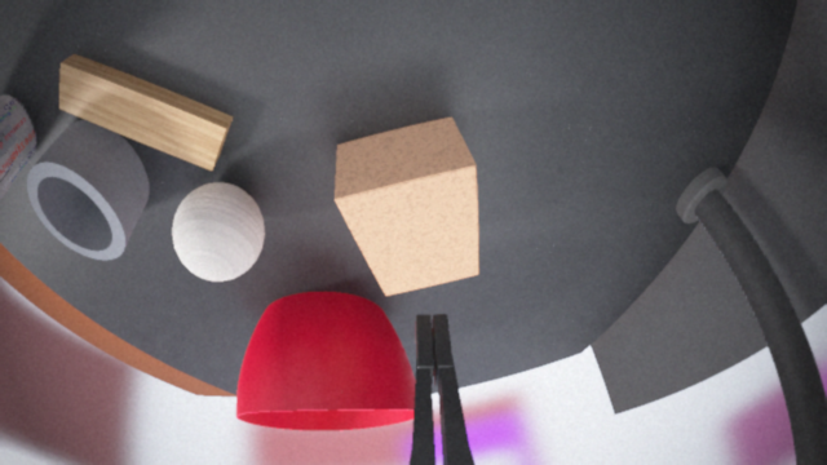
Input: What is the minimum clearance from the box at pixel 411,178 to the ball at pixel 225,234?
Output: Approx. 0.06 meters
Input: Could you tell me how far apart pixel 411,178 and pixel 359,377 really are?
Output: Approx. 0.19 meters
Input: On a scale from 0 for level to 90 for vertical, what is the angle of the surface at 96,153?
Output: Approx. 90 degrees
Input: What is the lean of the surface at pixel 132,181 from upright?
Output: Approx. 0 degrees
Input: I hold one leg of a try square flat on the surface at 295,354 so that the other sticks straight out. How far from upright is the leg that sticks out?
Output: Approx. 82 degrees
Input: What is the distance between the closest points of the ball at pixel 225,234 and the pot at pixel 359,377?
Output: Approx. 0.10 meters
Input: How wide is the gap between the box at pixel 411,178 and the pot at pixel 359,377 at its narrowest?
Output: Approx. 0.07 meters
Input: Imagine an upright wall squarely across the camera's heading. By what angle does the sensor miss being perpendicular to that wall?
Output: Approx. 50 degrees
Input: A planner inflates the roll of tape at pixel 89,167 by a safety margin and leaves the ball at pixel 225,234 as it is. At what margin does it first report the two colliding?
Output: Approx. 0.04 meters
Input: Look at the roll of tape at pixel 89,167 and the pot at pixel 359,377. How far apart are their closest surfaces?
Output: Approx. 0.16 meters
